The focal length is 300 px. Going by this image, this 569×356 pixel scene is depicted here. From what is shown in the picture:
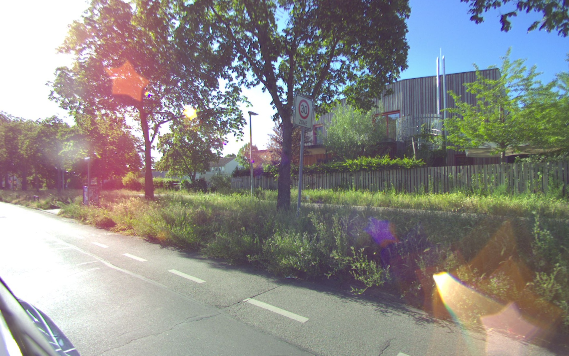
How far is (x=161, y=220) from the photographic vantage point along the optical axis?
9656 mm

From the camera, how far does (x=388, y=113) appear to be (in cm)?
2281

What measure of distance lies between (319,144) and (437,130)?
26.7 ft

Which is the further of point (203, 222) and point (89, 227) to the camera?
point (89, 227)

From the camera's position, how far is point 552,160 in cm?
1190

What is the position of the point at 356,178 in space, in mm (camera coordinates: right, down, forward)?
(4452, 101, 17282)

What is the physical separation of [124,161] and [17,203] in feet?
89.9

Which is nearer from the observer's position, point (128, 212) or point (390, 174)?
point (128, 212)

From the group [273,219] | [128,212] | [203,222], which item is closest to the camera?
[273,219]

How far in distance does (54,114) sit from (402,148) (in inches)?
1167

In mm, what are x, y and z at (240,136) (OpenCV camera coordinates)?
(-2262, -2248, 17018)

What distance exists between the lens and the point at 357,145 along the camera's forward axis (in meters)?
18.6

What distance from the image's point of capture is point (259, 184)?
74.0 feet

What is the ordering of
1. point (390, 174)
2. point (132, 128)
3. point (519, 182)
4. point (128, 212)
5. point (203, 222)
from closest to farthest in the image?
point (203, 222) → point (128, 212) → point (519, 182) → point (390, 174) → point (132, 128)

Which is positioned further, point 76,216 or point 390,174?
point 390,174

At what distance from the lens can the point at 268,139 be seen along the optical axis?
20.6 meters

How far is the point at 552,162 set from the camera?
463 inches

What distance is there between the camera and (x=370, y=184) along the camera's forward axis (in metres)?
16.7

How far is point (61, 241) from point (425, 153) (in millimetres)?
18274

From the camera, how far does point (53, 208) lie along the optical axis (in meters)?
18.0

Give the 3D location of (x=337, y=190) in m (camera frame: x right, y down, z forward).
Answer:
(3.52, 0.76, 17.94)

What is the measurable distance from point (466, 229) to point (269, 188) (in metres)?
17.7

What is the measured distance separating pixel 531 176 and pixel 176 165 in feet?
81.7
